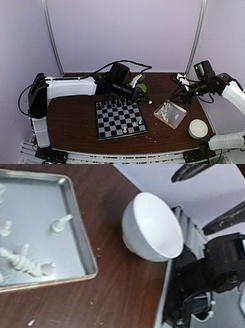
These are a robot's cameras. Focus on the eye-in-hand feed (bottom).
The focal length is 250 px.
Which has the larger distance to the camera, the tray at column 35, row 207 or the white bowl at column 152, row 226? The white bowl.
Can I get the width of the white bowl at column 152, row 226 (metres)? 0.117 metres.
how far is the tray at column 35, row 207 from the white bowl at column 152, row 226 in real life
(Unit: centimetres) 20.7 centimetres.
